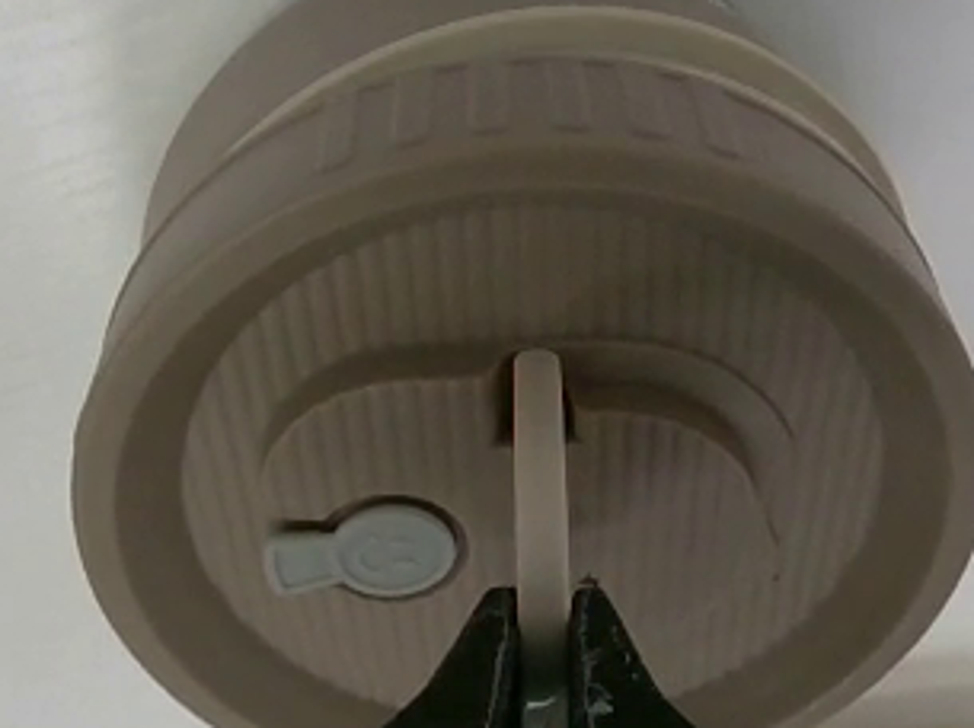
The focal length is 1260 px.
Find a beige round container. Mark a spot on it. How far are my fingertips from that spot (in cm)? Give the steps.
Where the fingertips would meet: at (542, 599), depth: about 14.9 cm
Beige round container: at (493, 148), depth: about 12.2 cm
Forward = object depth - fingertip depth = 12.2 - 14.9 = -2.7 cm
Right of the fingertips: about -0.4 cm
Down from the fingertips: about -4.7 cm
Distance = sqrt(forward^2 + right^2 + down^2) = sqrt((-2.7)^2 + (-0.4)^2 + (-4.7)^2) = 5.4 cm
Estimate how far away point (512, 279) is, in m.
0.135
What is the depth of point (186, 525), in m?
0.153
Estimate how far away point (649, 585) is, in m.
0.170
